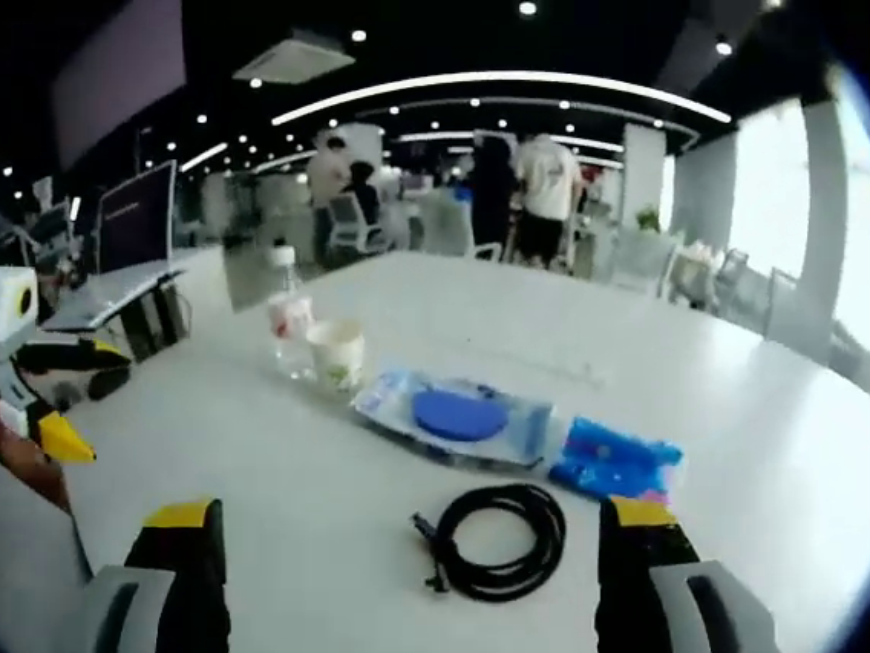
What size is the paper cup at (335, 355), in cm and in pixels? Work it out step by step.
Actual size ~ 9.0 cm
Edges: (335, 321), (335, 393)
Size in pixels = 393 - 321 = 72 px
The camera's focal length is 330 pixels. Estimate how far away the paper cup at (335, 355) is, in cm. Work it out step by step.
Depth = focal length * actual size / size in pixels = 330 * 9.0 / 72 = 41.2 cm
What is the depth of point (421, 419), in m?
0.340
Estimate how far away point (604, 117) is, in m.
3.347
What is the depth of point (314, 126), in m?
4.052
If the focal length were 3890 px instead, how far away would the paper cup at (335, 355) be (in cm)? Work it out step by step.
Depth = focal length * actual size / size in pixels = 3890 * 9.0 / 72 = 486.2 cm
